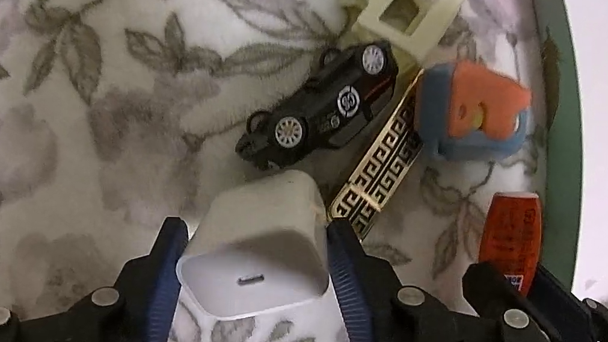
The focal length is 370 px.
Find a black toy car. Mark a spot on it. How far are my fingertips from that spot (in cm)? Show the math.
Where the fingertips would meet: at (253, 229), depth ≈ 13.1 cm
Black toy car: at (350, 87), depth ≈ 13.2 cm
Ahead = object depth − fingertip depth = 13.2 − 13.1 = 0.1 cm
Right of the fingertips ≈ 3.6 cm
Down from the fingertips ≈ -5.1 cm
Straight-line distance = √(ahead² + right² + down²) = √(0.1² + 3.6² + (-5.1)²) = 6.2 cm
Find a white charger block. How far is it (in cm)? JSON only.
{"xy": [253, 258], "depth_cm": 9.8}
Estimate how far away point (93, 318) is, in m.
0.07
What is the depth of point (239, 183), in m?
0.15
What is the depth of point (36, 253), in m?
0.14
